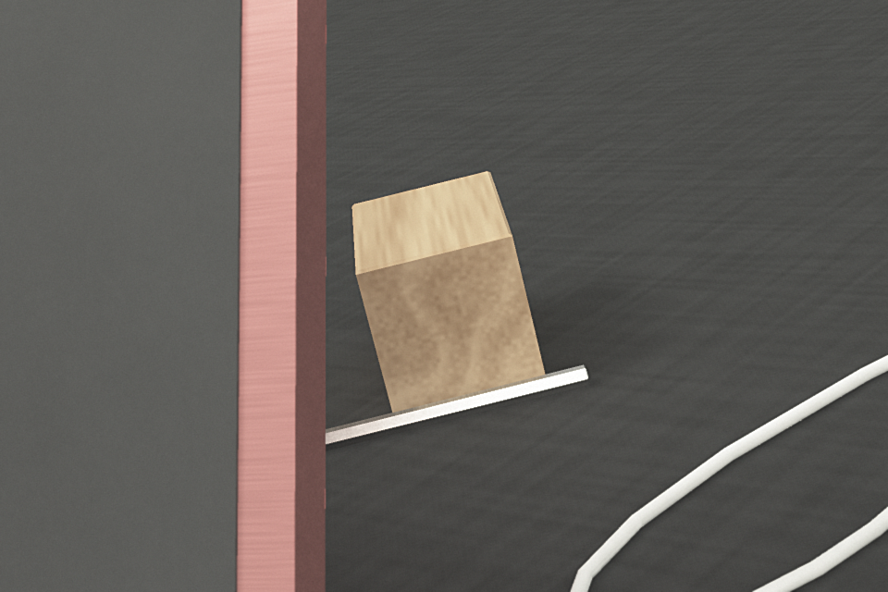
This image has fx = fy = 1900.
**Question:** Distance from pixel (125, 126) to the block @ (443, 291)? Roughly is fine. Spell it out.
**Answer:** Two hundred one millimetres.

**Question:** Is the block @ (443, 291) nearer than 360 millimetres to the camera or not? (Y/N)
**Answer:** N.

**Question:** Tell me which of pixel (608, 517) and pixel (154, 470) is more distant from the lens.
**Answer:** Pixel (608, 517).

**Question:** depth from camera for pixel (224, 59)
Roughly is fine. Spell it out.
**Answer:** Two hundred sixty-seven millimetres.

